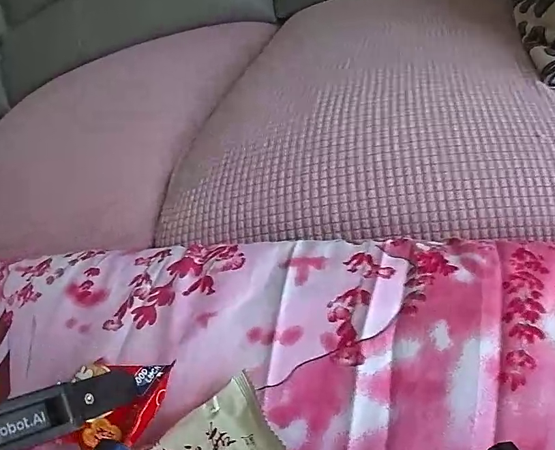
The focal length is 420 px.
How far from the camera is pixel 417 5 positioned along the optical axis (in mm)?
518

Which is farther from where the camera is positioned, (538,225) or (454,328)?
(538,225)

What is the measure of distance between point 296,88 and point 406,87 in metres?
0.112

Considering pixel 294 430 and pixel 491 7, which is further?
pixel 491 7

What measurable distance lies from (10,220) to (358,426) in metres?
0.503

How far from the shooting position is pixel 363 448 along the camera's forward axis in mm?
172

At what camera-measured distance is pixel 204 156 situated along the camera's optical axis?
0.403 metres

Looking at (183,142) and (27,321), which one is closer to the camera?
(27,321)

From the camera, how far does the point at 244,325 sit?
0.240m

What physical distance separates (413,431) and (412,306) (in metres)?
0.071

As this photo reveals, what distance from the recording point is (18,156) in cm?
60.7

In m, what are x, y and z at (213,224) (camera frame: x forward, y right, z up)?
(0.343, -0.052, 0.001)

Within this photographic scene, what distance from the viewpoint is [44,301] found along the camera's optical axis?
31.4cm

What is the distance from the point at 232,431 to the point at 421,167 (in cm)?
21.9

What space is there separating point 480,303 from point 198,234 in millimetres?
228

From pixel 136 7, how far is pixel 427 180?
2.546ft

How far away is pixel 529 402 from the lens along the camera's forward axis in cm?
16.1

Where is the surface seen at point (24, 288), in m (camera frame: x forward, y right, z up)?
(0.336, -0.234, -0.046)

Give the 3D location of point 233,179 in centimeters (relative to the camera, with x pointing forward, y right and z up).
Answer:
(35.8, -3.7, 4.0)

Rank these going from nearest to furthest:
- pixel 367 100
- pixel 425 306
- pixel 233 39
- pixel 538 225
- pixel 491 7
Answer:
pixel 425 306 < pixel 538 225 < pixel 367 100 < pixel 491 7 < pixel 233 39

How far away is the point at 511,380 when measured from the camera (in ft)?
0.563

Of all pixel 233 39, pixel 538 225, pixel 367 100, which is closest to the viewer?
pixel 538 225

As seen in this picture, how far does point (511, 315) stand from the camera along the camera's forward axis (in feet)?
0.641
